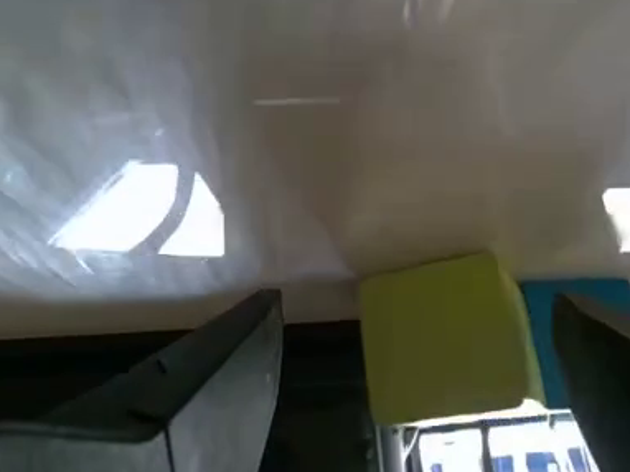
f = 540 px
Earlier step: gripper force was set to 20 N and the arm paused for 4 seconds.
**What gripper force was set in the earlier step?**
20 N

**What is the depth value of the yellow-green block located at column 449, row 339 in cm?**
About 11.3cm from the camera.

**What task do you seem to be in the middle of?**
Handling a coloured block

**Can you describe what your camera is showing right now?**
A yellow-green block sits between two dark gripper fingers, with something blue beside it and a shiny pale surface with bright reflections above.

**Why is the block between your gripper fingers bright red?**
It isn't red; the block there is yellow-green.

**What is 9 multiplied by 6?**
54

